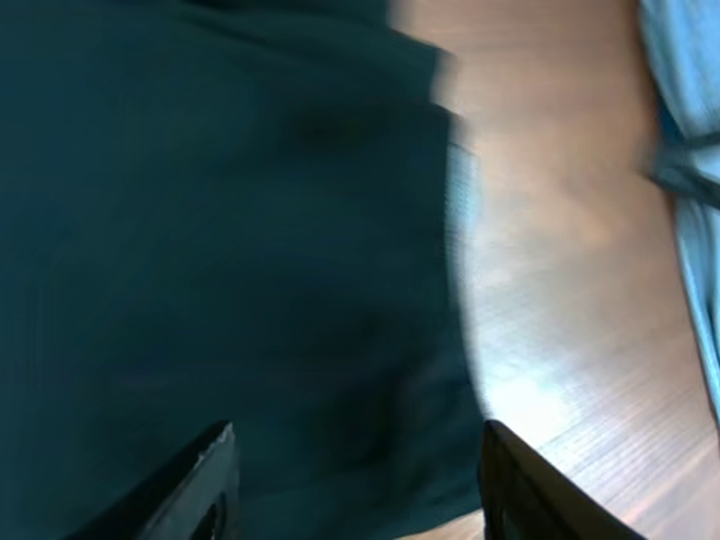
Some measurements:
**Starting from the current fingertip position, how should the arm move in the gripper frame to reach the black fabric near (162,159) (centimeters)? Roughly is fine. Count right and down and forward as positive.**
[-9, -2, 15]

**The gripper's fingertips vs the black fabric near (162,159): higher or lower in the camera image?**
lower

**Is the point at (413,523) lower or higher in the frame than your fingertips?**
lower

